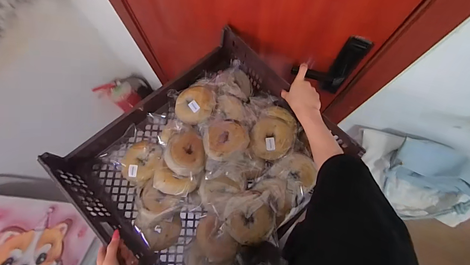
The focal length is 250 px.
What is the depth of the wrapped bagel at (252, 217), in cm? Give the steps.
Edges: (248, 190), (248, 245)
Actual size ≈ 11.9 cm
Apparent size = 245 − 190 = 55 px
Distance from the camera = focal length × actual size ÷ apparent size = 250 × 11.9 ÷ 55 = 54.1 cm
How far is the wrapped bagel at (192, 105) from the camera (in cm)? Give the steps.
Edges: (175, 104), (216, 104)
Actual size ≈ 10.8 cm
Apparent size = 216 − 175 = 41 px
Distance from the camera = focal length × actual size ÷ apparent size = 250 × 10.8 ÷ 41 = 65.9 cm
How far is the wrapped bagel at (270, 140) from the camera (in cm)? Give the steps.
Edges: (250, 136), (295, 136)
Actual size ≈ 11.4 cm
Apparent size = 295 − 250 = 45 px
Distance from the camera = focal length × actual size ÷ apparent size = 250 × 11.4 ÷ 45 = 63.3 cm
